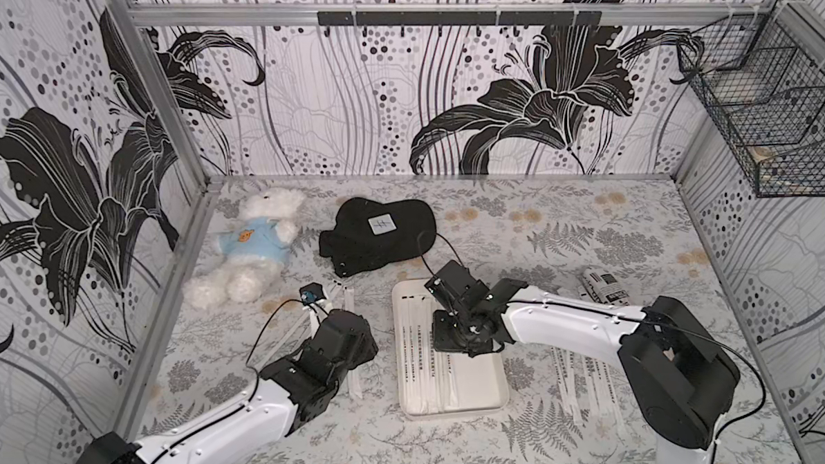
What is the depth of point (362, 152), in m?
1.224
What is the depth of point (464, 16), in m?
0.935
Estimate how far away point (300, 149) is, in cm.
121.5
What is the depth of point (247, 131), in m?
1.176
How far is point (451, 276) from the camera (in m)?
0.742
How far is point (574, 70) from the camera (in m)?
1.067
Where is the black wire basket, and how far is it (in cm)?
(781, 101), 90.6 cm
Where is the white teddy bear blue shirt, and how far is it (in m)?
(251, 263), 1.002 m
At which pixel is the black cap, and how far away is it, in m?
(366, 234), 1.087 m
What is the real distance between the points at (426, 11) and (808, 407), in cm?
98.1
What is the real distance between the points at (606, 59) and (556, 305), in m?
0.661
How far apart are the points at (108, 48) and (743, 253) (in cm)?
130.1
